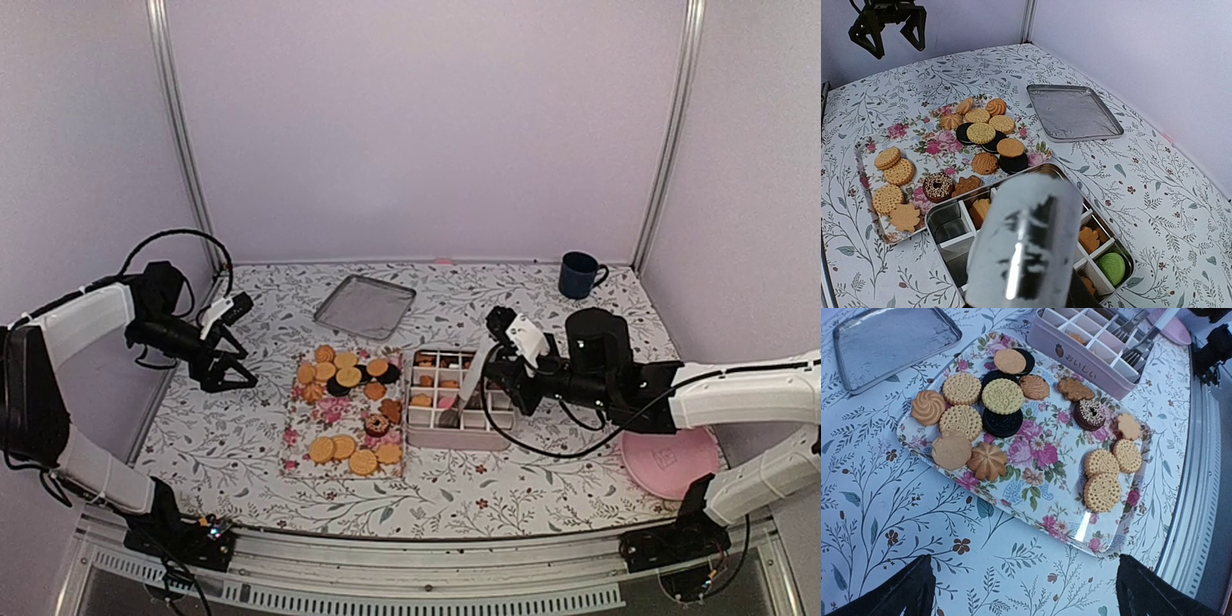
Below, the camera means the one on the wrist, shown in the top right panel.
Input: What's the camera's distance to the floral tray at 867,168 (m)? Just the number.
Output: 0.290
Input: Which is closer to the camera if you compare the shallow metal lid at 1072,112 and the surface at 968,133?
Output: surface at 968,133
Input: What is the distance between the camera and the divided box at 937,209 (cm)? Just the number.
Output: 22.5
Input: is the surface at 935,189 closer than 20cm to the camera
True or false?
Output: false
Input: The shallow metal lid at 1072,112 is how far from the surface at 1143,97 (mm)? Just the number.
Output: 227
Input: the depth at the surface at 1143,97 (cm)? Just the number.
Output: 52.6
